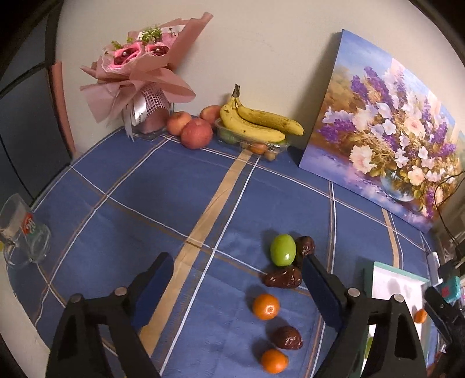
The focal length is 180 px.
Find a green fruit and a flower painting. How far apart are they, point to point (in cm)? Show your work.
Green fruit: at (283, 246), depth ≈ 24.9 cm
Flower painting: at (368, 147), depth ≈ 33.6 cm
Difference across the image ≈ 33.1 cm
Depth difference = 33.6 - 24.9 = 8.7 cm
Distance = √(difference across the image² + depth difference²) = √(33.1² + 8.7²) = 34.2 cm
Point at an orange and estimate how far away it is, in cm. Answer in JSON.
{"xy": [265, 307], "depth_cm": 19.5}
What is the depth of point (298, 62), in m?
0.326
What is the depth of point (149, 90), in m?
0.288
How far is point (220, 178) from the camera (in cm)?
36.1
